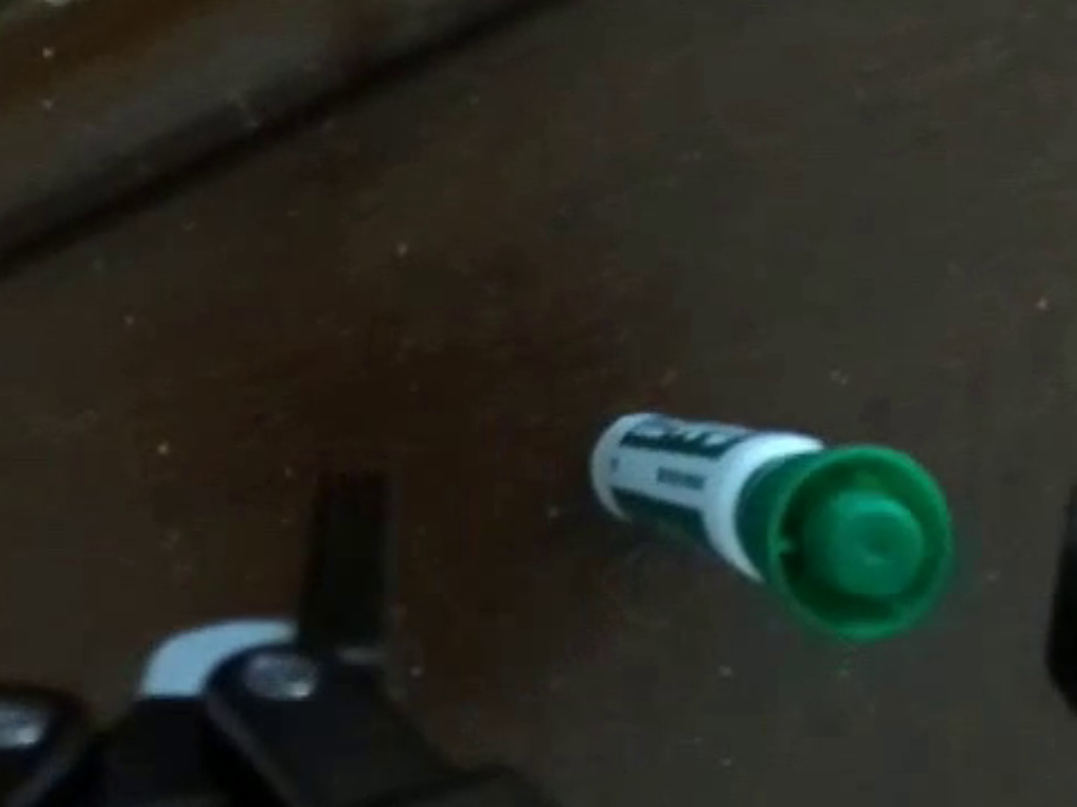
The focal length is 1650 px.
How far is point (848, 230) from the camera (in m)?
0.28
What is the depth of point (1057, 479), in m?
0.28
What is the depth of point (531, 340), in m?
0.28
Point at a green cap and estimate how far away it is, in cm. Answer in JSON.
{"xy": [842, 509], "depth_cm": 16.0}
